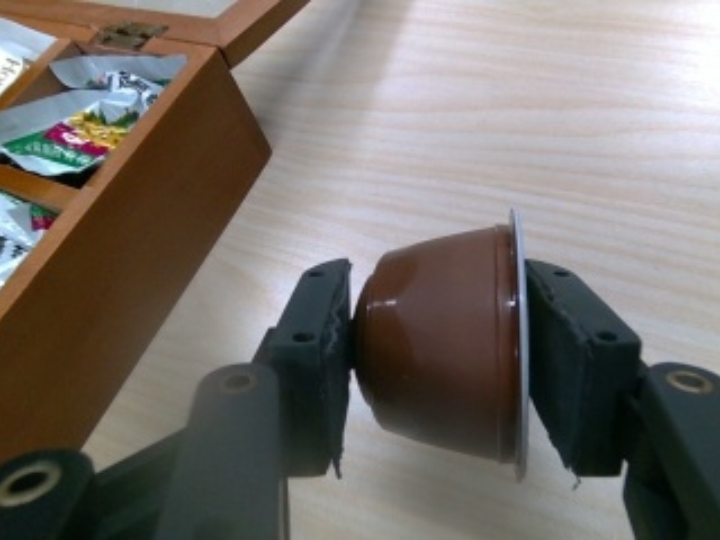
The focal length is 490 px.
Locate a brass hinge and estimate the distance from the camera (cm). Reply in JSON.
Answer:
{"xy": [129, 37], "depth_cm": 18.2}

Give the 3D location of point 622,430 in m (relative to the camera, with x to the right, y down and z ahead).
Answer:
(0.040, 0.024, 0.071)

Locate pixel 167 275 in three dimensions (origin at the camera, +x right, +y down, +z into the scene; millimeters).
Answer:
(-67, 2, 175)

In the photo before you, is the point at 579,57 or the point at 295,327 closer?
the point at 295,327

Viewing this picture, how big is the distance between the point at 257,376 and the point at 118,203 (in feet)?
0.338

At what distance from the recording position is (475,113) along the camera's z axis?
7.68 inches

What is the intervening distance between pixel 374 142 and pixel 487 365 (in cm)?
13.7

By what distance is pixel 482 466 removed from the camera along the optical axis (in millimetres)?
134

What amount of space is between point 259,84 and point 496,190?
0.126m

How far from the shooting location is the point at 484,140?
18.7 centimetres

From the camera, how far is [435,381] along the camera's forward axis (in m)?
0.085

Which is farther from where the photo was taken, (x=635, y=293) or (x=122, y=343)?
(x=122, y=343)

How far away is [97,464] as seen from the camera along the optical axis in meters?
0.160

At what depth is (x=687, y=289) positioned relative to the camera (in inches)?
5.62

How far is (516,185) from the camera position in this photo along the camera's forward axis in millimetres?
174

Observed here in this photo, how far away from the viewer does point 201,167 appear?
17.4cm

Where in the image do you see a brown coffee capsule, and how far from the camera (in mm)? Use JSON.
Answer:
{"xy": [439, 347], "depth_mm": 84}

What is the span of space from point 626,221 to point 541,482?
8.9 cm

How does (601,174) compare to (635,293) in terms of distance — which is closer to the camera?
(635,293)
